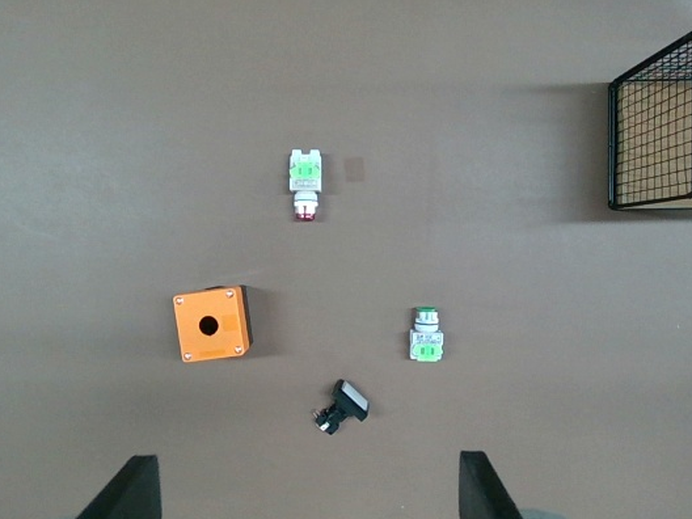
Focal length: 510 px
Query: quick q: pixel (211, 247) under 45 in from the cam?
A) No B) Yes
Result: B
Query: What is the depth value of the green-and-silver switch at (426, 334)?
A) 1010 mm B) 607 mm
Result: B
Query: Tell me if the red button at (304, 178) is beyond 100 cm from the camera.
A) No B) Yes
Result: A
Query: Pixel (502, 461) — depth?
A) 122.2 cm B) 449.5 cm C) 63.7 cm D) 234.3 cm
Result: C
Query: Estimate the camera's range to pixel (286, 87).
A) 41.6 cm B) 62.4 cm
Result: B
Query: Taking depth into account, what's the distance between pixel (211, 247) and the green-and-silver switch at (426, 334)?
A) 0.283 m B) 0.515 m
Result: A
